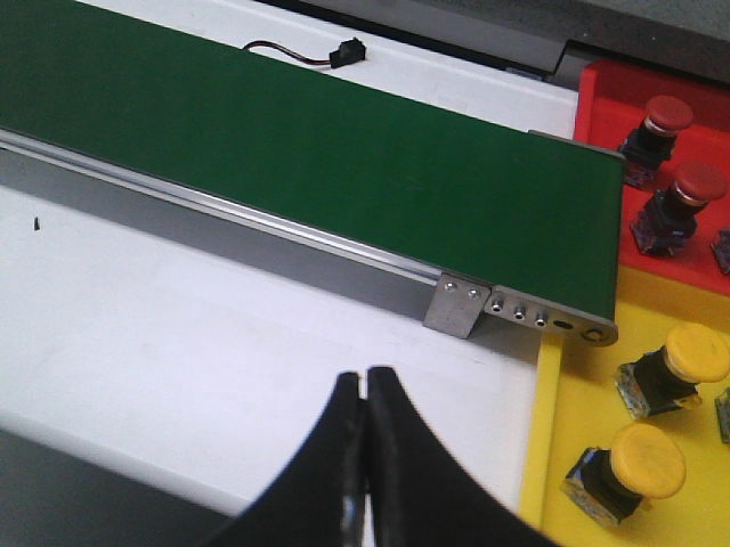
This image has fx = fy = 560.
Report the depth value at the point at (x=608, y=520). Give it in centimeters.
32.9 centimeters

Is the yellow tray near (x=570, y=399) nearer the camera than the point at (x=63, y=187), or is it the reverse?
the yellow tray near (x=570, y=399)

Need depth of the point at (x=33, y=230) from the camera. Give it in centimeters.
42.5 centimeters

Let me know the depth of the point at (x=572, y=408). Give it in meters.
0.382 meters

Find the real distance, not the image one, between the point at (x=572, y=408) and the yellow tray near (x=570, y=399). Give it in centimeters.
0.6 centimeters

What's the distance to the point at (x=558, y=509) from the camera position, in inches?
13.6 inches

